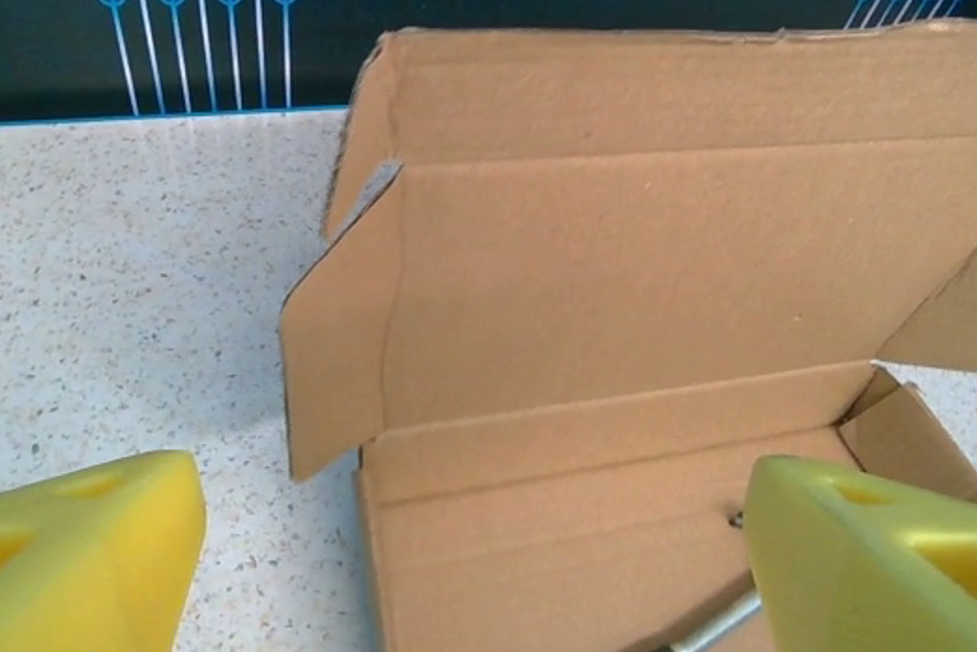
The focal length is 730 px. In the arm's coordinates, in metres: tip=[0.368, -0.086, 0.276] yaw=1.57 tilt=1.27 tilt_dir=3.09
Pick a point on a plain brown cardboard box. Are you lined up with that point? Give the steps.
Plain brown cardboard box: at (639, 261)
Going straight down, the gripper lands: below the picture
Offset right in the picture: about 0.075 m
Offset up in the picture: about 0.135 m
Picture right, in the arm's axes = (cos(yaw), sin(yaw)) = (cos(1.57), sin(1.57)) = (0.001, 1.000)
Picture up, in the arm's axes = (-sin(yaw), cos(yaw)) = (-1.000, 0.001)
Move = offset right * picture right + offset up * picture up = 0.075 * (0.001, 1.000) + 0.135 * (-1.000, 0.001) = (-0.135, 0.075) m
Target = tip + move = (0.368, -0.086) + (-0.135, 0.075) = (0.233, -0.011) m
Length of the move = sqrt((-0.135)^2 + 0.075^2) = 0.154 m
Lined up (within 0.02 m)? 0.154 >= 0.02, so no
